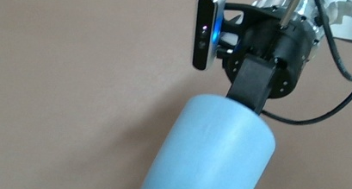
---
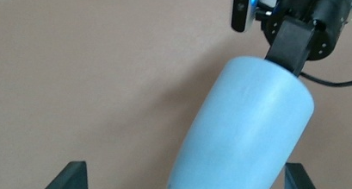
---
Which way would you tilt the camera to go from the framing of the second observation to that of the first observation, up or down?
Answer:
up
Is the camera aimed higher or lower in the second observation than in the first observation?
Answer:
lower
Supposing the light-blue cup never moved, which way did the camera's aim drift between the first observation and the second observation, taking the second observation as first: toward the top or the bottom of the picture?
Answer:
the top
